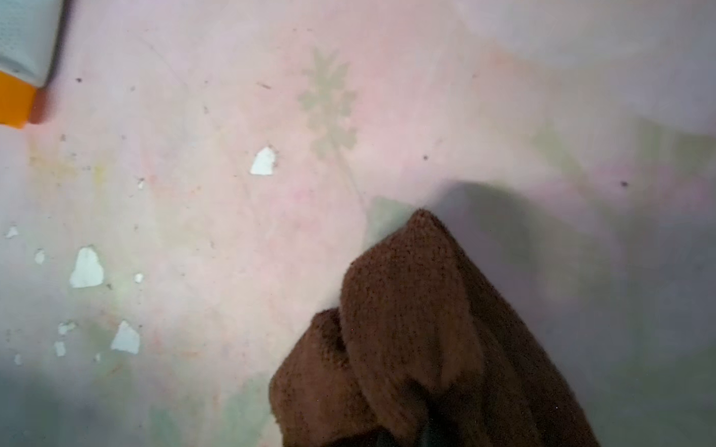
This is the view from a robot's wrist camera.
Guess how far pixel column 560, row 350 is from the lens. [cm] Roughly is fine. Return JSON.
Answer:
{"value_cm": 9}
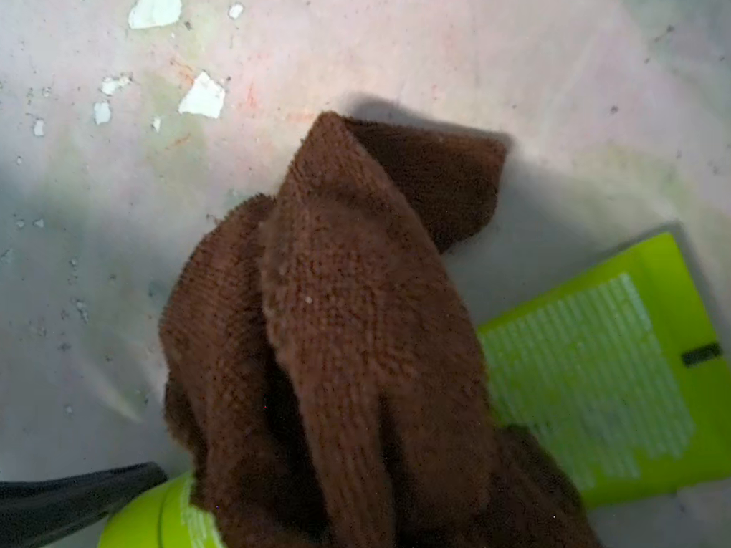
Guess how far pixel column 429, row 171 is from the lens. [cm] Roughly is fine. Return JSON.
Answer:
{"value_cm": 11}
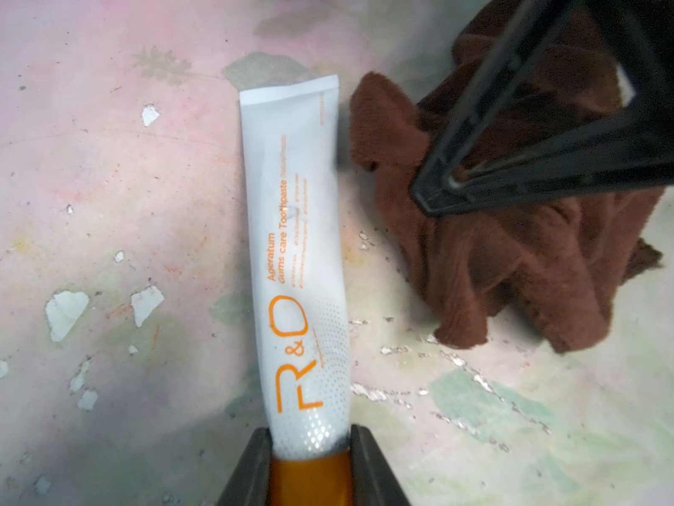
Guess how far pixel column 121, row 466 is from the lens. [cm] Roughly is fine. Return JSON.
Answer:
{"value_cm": 10}
